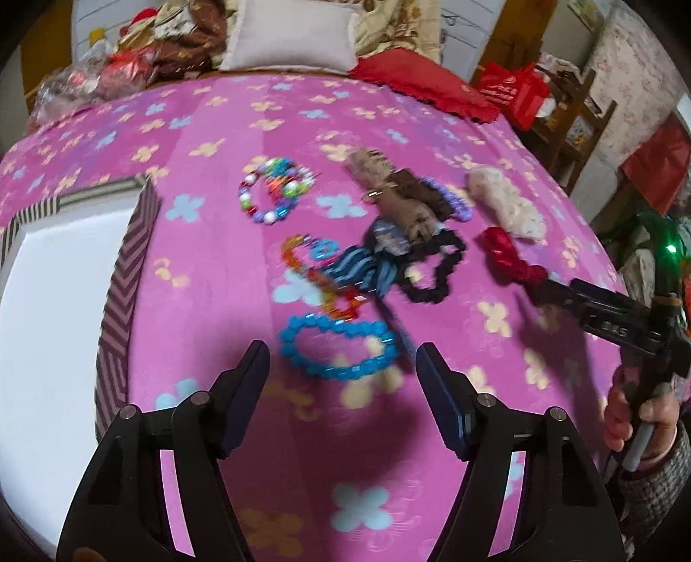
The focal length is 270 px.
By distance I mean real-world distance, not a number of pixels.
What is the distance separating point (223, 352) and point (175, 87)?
0.57 meters

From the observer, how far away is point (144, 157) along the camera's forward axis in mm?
231

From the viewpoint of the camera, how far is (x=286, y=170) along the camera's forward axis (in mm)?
224

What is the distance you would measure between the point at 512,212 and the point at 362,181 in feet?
0.61

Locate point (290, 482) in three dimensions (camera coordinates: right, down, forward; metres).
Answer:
(-0.029, 0.113, 0.118)

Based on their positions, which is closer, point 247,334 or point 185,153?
point 247,334

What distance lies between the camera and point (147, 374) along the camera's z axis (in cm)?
12.9

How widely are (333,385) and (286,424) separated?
38 millimetres

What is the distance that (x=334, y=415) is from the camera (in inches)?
5.72

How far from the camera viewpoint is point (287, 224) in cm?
21.4

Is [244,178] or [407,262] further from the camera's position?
[244,178]

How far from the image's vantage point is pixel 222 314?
6.43 inches

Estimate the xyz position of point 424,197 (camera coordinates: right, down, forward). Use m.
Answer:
(0.075, -0.077, 0.225)

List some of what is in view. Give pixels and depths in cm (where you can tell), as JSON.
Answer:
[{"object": "pink bedspread", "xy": [216, 108], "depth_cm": 31.6}, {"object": "blue bead bracelet", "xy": [337, 346]}, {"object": "striped box", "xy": [130, 277], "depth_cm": 14.1}]

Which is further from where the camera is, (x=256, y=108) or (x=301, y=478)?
(x=256, y=108)

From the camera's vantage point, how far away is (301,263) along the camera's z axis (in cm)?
19.7

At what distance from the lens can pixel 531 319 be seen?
8.65 inches

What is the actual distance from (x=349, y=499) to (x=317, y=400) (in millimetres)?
67
